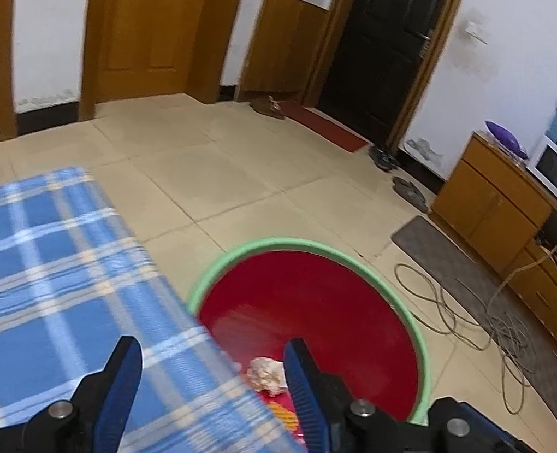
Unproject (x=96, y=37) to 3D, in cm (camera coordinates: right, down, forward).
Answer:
(-84.0, -97.4, 130.2)

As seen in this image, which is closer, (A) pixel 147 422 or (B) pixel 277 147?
(A) pixel 147 422

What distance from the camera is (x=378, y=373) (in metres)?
0.349

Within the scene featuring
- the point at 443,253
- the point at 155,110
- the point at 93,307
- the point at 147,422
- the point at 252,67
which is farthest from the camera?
the point at 252,67

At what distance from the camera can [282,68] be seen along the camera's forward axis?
245.7 cm

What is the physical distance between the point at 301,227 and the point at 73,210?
113.3 centimetres

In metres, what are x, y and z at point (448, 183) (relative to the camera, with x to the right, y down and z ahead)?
(0.986, -0.259, 1.755)

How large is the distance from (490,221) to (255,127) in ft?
4.967

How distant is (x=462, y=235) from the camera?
5.736 ft

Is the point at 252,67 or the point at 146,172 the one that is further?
the point at 252,67

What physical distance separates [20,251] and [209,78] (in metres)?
2.139

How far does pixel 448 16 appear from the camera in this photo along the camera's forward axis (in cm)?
181.7

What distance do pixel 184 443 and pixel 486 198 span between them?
189.1cm

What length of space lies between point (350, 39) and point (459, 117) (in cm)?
112.4

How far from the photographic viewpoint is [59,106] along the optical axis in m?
1.367

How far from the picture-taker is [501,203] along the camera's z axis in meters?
1.527

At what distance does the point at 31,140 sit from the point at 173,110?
903mm

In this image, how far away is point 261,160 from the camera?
172.1cm

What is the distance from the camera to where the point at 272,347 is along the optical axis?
47.1 cm

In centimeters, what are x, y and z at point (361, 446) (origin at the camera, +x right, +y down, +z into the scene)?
(2.2, 5.0, 6.5)

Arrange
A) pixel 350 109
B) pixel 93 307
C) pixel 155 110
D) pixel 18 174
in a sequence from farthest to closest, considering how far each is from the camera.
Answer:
pixel 350 109, pixel 155 110, pixel 18 174, pixel 93 307

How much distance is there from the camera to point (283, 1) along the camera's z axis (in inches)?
78.51

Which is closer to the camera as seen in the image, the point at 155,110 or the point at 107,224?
the point at 107,224
